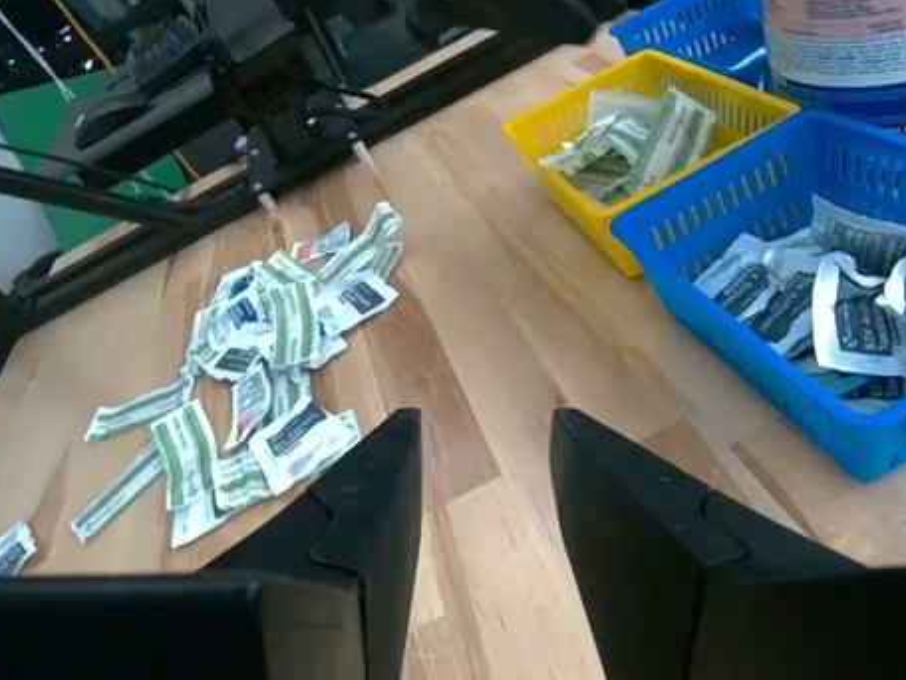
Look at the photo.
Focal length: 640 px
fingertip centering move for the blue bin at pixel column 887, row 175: 18.2 cm to the right, then 1.9 cm up
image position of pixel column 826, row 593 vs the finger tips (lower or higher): lower
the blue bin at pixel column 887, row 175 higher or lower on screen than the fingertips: higher
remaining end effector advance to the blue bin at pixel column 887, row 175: 17.9 cm
